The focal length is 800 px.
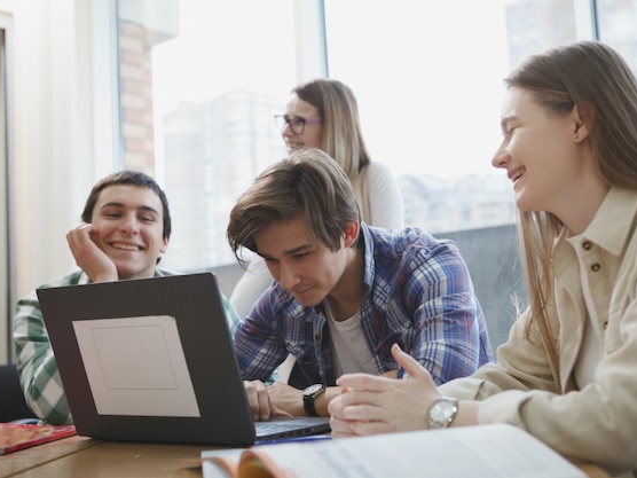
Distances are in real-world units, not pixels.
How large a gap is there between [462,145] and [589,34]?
550 millimetres

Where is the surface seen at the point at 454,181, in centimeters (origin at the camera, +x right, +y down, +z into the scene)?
(47, -20, 276)

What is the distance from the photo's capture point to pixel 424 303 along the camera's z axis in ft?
5.56

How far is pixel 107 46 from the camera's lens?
4055 millimetres

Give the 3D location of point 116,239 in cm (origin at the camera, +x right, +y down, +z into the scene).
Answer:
(-61, 0, 240)

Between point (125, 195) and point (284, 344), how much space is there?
0.79m

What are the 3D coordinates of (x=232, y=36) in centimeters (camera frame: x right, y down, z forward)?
(-39, -91, 361)

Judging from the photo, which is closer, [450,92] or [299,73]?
[450,92]

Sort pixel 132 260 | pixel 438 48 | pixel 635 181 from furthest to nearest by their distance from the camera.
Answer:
pixel 438 48, pixel 132 260, pixel 635 181

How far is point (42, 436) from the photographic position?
1.51m

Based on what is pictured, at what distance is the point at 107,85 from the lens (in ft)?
13.3

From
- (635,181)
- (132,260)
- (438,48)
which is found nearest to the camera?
(635,181)

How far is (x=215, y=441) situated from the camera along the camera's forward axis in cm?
128

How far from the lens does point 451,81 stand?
278 centimetres

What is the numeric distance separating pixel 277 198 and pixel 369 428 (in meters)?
0.68

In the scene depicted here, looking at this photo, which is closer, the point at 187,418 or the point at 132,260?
the point at 187,418

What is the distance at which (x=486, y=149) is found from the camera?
2.66m

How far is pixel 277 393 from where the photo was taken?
65.3 inches

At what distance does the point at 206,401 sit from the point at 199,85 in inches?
107

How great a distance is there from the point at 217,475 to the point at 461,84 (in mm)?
2093

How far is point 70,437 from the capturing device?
5.08ft

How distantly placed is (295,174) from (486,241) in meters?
1.14

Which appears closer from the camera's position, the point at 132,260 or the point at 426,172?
the point at 132,260
